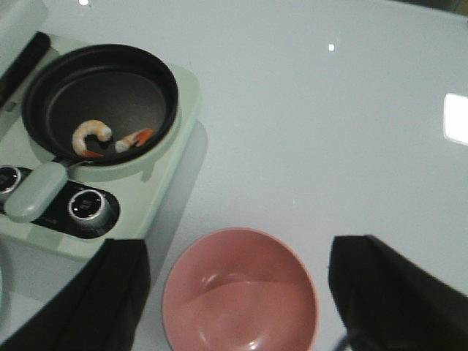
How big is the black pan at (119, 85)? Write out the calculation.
True span ≈ 16.5 cm
Edge pixels: (23, 104), (177, 104)
Span in the image = 177 - 23 = 154 px
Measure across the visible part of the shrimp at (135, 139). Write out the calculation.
True span ≈ 4.3 cm
Edge pixels: (115, 148), (152, 132)
Span in the image = √((152 - 115)² + (148 - 132)²) = 40 px
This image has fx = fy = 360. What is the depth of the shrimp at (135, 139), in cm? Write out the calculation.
Depth = focal length × true span / span in the image = 360 × 4.3 / 40 = 38.7 cm
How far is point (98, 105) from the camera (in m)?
0.424
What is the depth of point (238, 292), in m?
0.366
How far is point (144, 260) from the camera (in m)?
0.099
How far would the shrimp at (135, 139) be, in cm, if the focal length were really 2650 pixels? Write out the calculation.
Depth = focal length × true span / span in the image = 2650 × 4.3 / 40 = 284.9 cm
